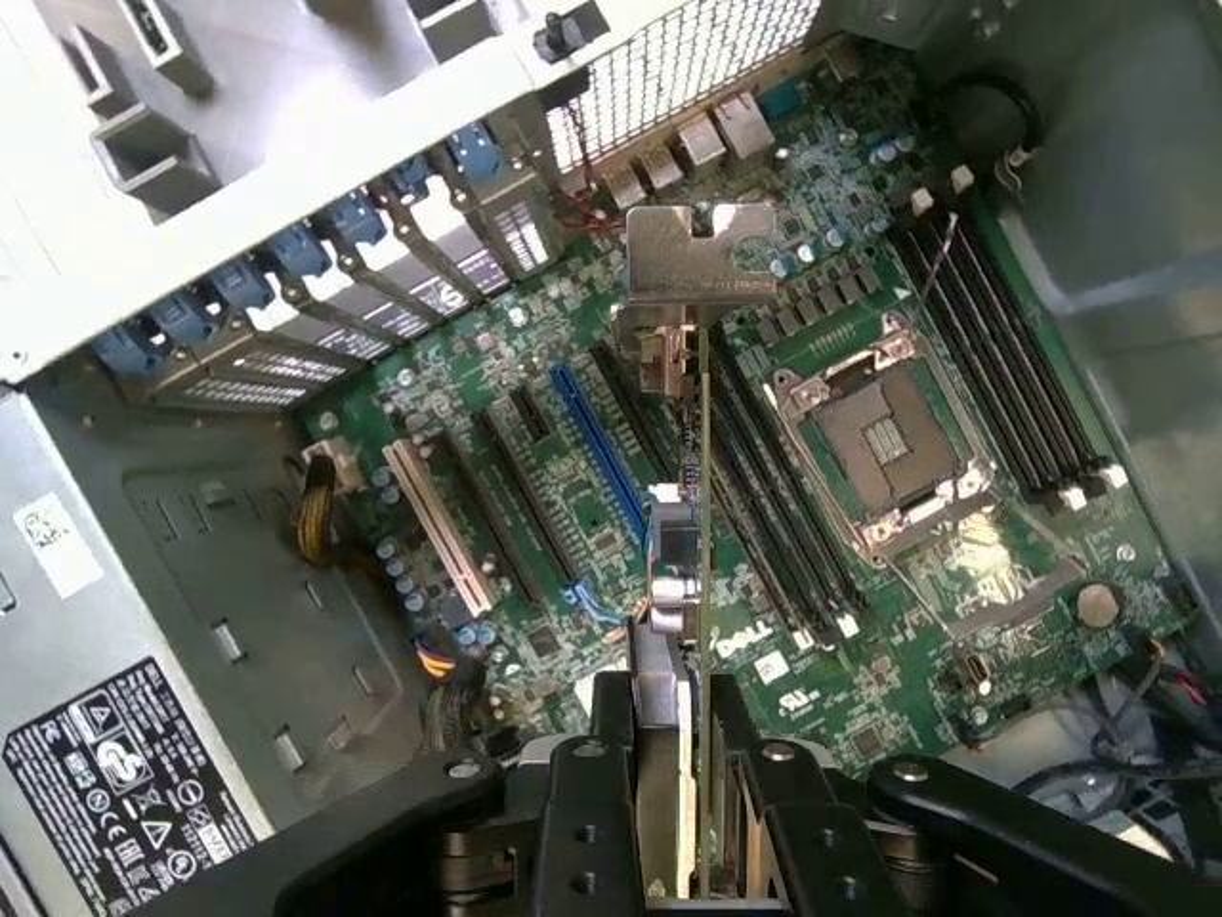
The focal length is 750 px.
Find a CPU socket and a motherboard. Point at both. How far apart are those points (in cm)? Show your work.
CPU socket: at (884, 434), depth ≈ 34.0 cm
Motherboard: at (940, 553), depth ≈ 34.1 cm
Gap across the image ≈ 6.0 cm
Depth gap = 34.1 - 34.0 = 0.1 cm
Total distance = √(gap across the image² + depth gap²) = √(6.0² + 0.1²) = 6.0 cm
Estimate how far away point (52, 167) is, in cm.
36.2
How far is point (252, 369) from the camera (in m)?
0.266
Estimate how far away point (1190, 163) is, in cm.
23.6
